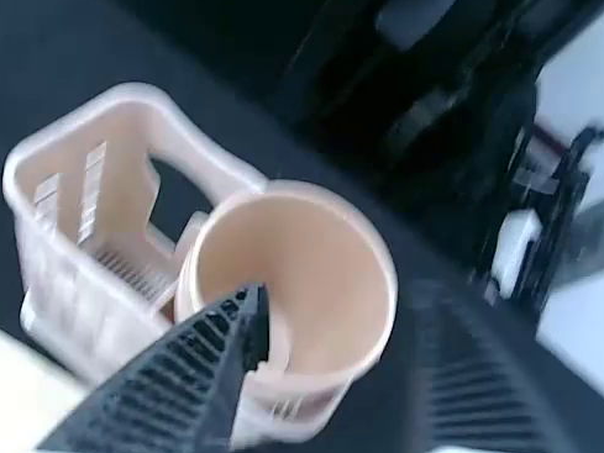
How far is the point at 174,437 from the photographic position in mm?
86

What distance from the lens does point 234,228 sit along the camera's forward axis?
0.207 meters

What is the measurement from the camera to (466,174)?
81.9cm

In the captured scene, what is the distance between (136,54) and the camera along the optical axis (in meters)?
0.408

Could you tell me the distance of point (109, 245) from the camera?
0.310 meters

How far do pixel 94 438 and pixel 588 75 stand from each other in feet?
3.687

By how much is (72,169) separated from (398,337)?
257 millimetres

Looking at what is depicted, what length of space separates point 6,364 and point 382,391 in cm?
22.8

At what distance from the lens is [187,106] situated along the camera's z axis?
407 millimetres

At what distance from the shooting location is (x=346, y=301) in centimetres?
22.2

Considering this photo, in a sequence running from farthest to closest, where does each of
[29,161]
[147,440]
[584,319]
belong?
[584,319]
[29,161]
[147,440]

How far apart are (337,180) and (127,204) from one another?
0.620ft

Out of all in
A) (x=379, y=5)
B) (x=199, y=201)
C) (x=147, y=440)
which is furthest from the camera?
(x=379, y=5)

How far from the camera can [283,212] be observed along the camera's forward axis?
212 millimetres

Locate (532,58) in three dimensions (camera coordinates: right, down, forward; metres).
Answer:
(0.331, -0.241, 0.795)

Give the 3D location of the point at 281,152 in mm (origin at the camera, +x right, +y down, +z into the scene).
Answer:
(-16, -56, 421)

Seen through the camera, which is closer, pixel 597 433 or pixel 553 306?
pixel 597 433

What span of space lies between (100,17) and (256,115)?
133mm

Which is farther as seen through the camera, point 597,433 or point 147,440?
point 597,433

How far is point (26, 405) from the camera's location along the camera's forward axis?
29.9cm

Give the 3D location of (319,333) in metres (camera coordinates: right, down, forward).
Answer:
(0.007, 0.045, 0.240)

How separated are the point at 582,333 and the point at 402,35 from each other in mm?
509

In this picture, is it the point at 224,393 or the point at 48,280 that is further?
the point at 48,280
